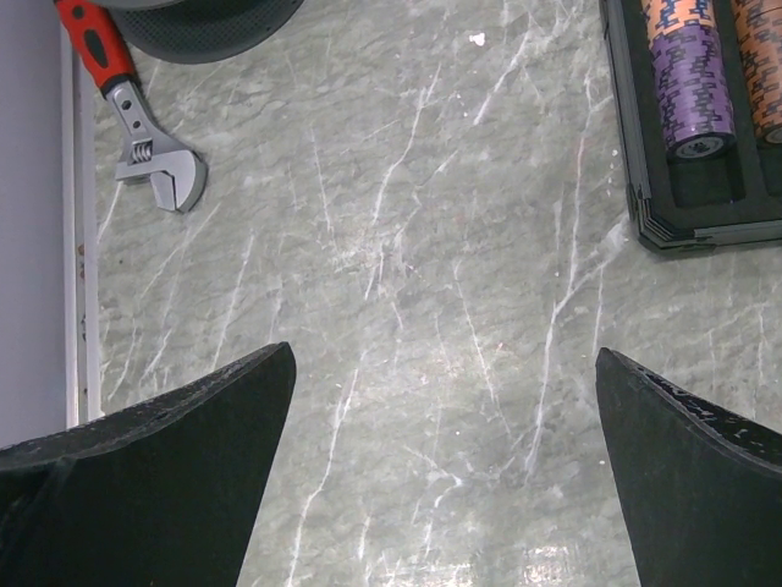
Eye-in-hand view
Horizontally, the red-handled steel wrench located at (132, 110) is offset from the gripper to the left.
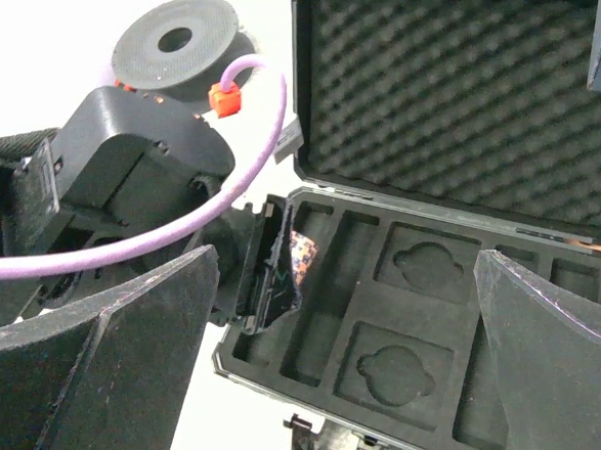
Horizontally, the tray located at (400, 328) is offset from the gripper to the right.
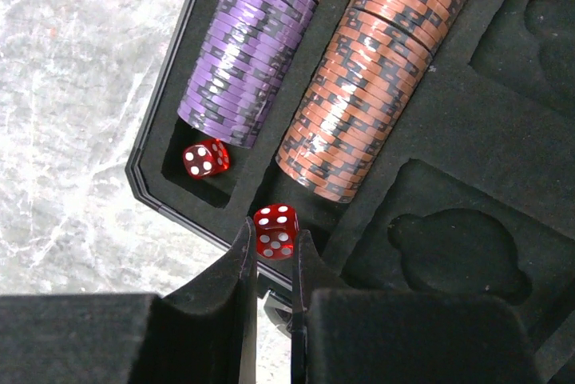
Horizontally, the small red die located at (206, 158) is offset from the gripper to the left.
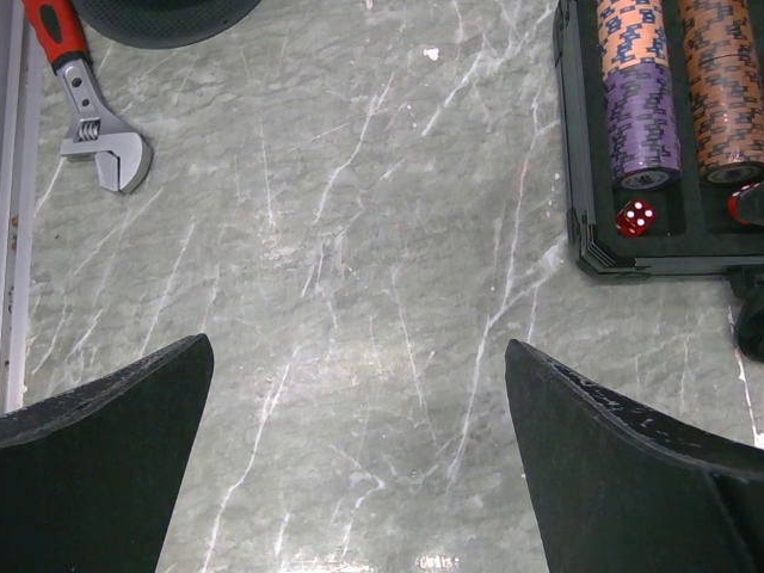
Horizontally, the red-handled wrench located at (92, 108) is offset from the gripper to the left.
